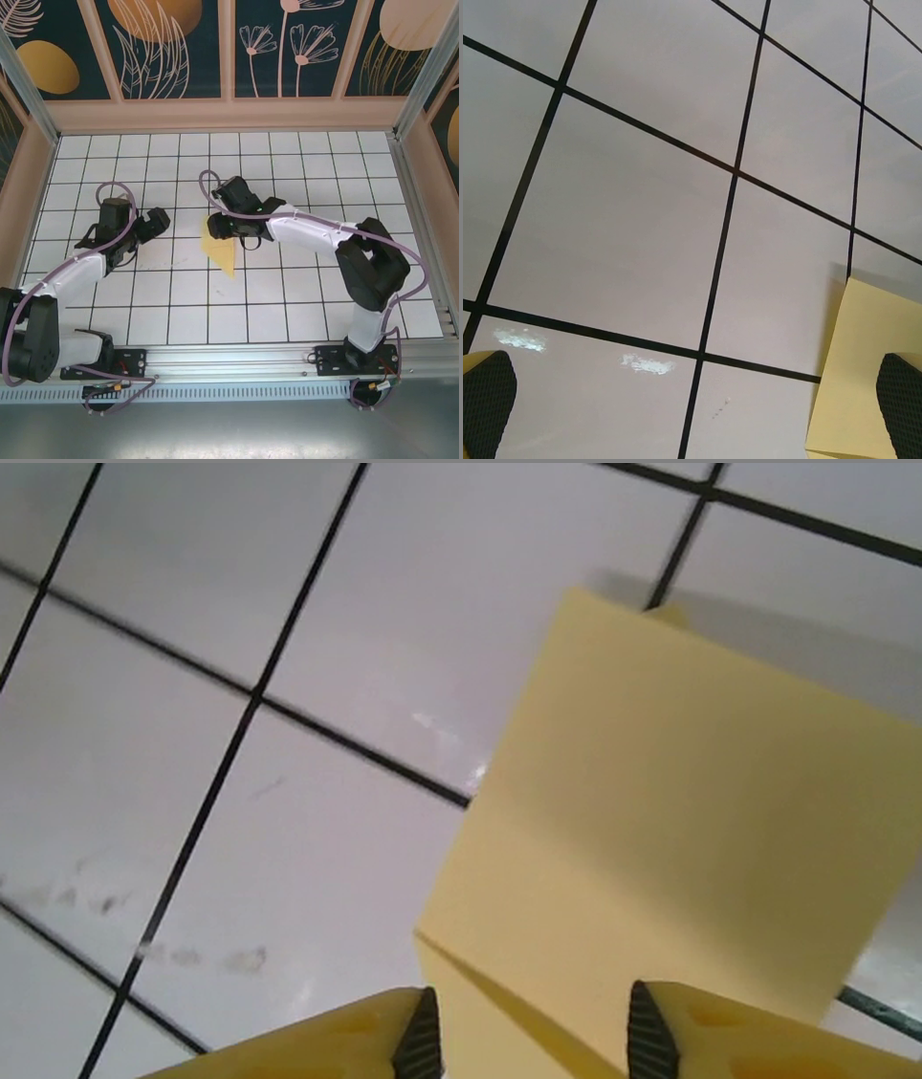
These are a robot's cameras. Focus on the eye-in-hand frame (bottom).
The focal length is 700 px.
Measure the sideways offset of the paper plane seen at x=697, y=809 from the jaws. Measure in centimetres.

3.8cm to the right

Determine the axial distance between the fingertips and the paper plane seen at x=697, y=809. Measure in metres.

About 0.069m

